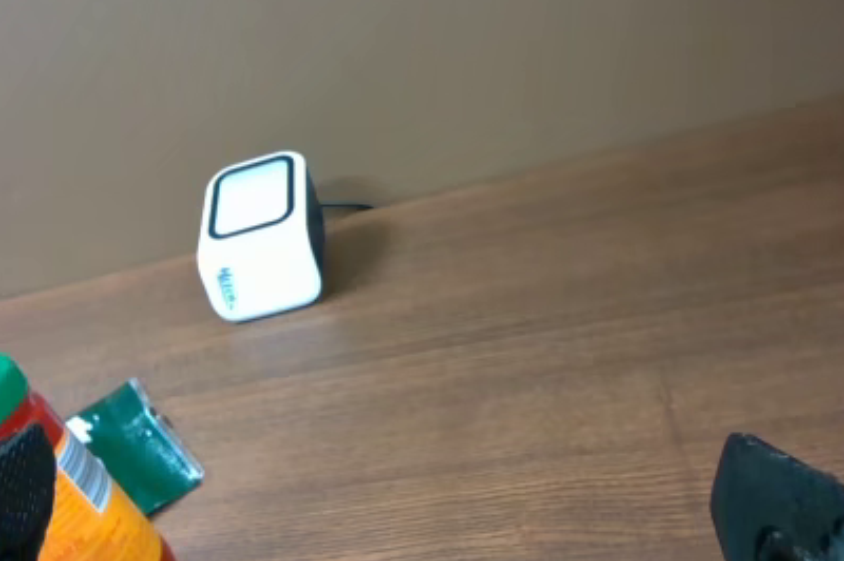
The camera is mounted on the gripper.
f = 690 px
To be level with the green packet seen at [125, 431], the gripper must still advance 10.5 inches.
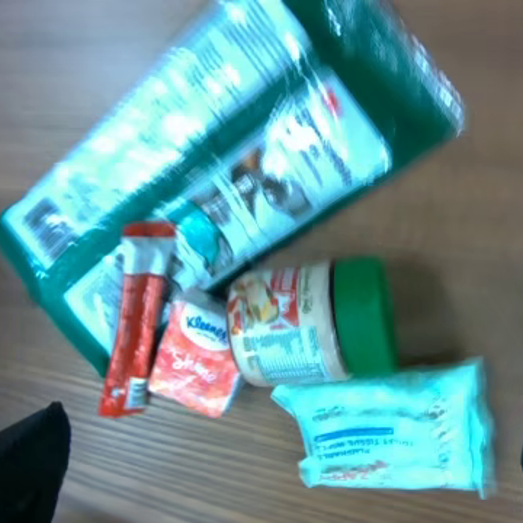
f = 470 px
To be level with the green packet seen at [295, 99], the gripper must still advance 8.3 inches.
